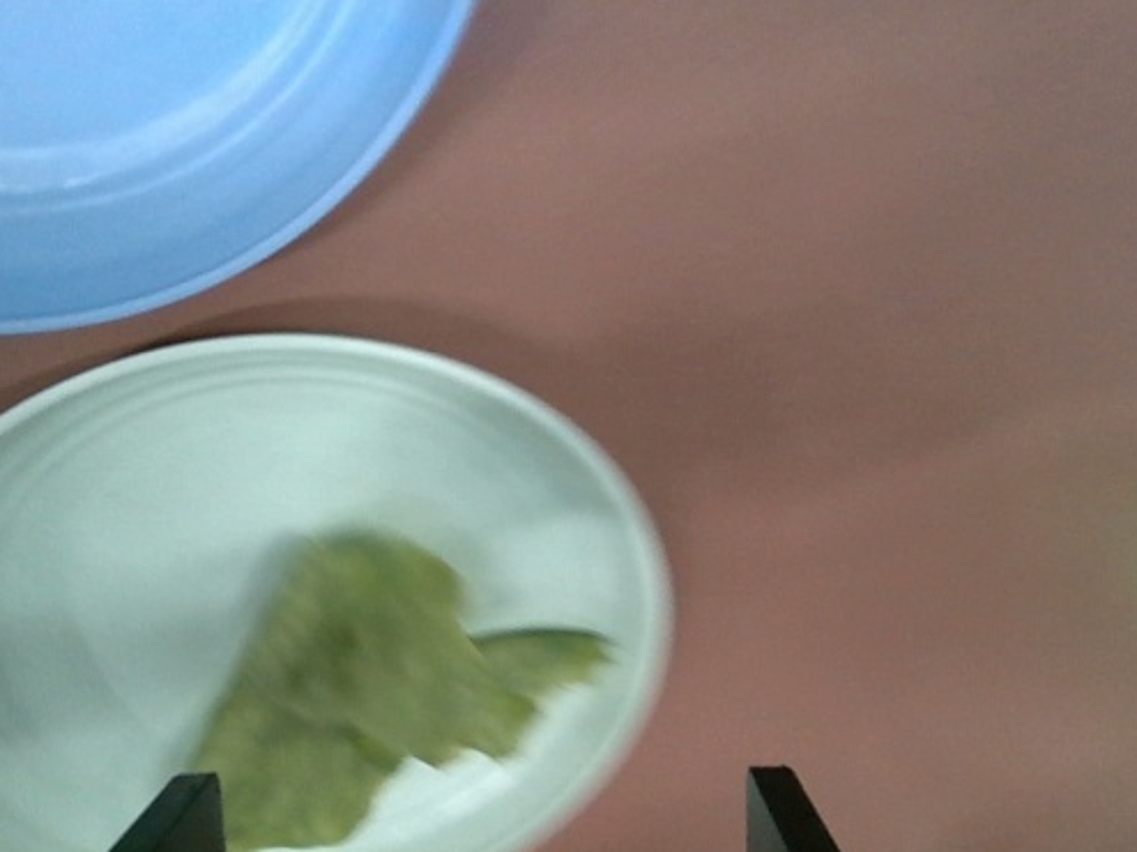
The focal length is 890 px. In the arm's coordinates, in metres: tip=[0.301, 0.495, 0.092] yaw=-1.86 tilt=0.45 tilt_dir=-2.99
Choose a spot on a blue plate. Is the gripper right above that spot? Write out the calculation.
Blue plate: pixel (79, 107)
Spot straight below the gripper: (438, 533)
Offset right in the picture ≈ -0.061 m
Offset up in the picture ≈ 0.108 m
Picture right, in the arm's axes = (cos(yaw), sin(yaw)) = (cos(-1.86), sin(-1.86)) = (-0.285, -0.958)
Picture up, in the arm's axes = (-sin(yaw), cos(yaw)) = (0.958, -0.285)
Move = offset right × picture right + offset up × picture up = -0.061 × (-0.285, -0.958) + 0.108 × (0.958, -0.285) = (0.121, 0.028) m
New position = tip + move = (0.301, 0.495) + (0.121, 0.028) = (0.422, 0.523) m
Length of the move = √(0.121² + 0.028²) = 0.124 m
Lined up (within 0.02 m)? 0.124 ≥ 0.02, so no
